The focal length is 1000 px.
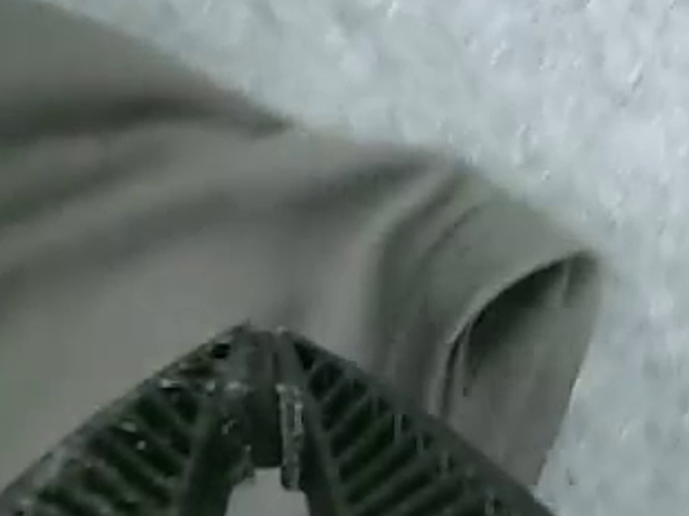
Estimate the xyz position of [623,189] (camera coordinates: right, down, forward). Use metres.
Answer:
(0.062, -0.015, 0.224)

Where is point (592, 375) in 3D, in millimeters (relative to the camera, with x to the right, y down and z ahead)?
(54, 26, 221)

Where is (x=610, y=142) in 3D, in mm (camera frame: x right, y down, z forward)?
(59, -26, 224)

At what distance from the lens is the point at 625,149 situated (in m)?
0.22

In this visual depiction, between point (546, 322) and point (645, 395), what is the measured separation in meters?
0.03

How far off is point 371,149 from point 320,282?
3.1cm

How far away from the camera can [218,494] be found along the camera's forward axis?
0.11 meters

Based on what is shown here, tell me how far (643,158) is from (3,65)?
0.14 meters

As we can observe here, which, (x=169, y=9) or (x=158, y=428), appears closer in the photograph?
(x=158, y=428)

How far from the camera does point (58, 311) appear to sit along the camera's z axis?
196 millimetres

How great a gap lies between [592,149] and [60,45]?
11.5cm

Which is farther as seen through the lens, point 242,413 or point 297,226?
point 297,226

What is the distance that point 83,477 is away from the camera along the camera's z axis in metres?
0.10

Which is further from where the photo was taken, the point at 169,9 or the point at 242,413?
the point at 169,9

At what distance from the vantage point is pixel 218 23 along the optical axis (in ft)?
0.69

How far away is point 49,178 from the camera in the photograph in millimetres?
196

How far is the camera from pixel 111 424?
11.0 cm

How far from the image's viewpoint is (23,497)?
9.9 cm

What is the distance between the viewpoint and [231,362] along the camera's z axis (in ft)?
0.40

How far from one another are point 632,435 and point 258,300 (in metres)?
0.09
